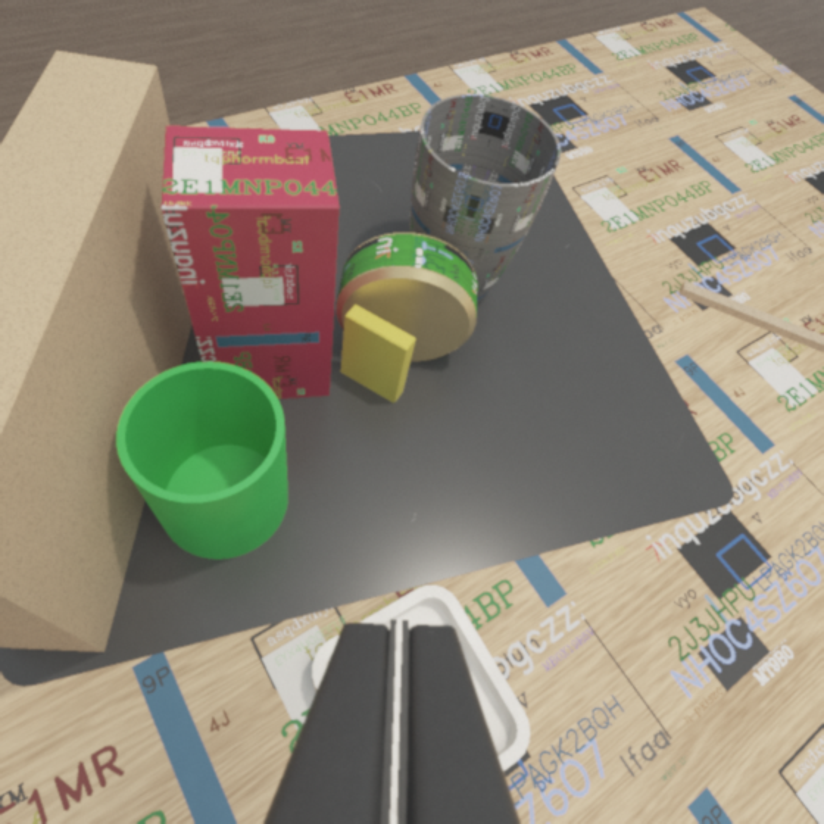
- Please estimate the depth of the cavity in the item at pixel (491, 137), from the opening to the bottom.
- 4.5 inches
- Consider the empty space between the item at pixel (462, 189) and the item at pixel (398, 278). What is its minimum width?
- 0.3 inches
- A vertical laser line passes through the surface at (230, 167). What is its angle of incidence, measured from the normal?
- 0 deg
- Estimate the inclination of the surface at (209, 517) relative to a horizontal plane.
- 89 deg
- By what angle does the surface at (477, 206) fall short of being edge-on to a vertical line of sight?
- 1 deg
